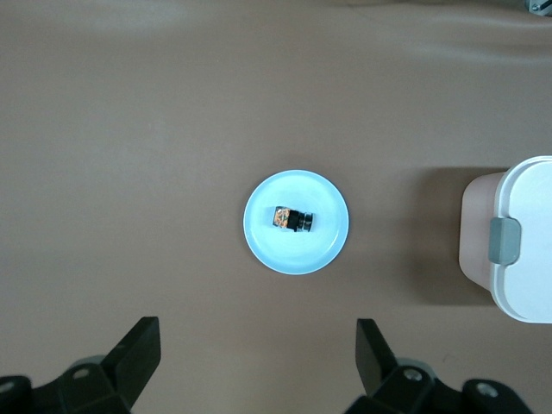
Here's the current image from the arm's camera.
Question: How wide must the gripper open to fit around the light blue plate?
Answer: For the light blue plate, the width is 18.7 centimeters.

Question: Looking at this photo, what's the depth of the white box?
Answer: The white box lies at roughly 46.4 centimeters from the camera.

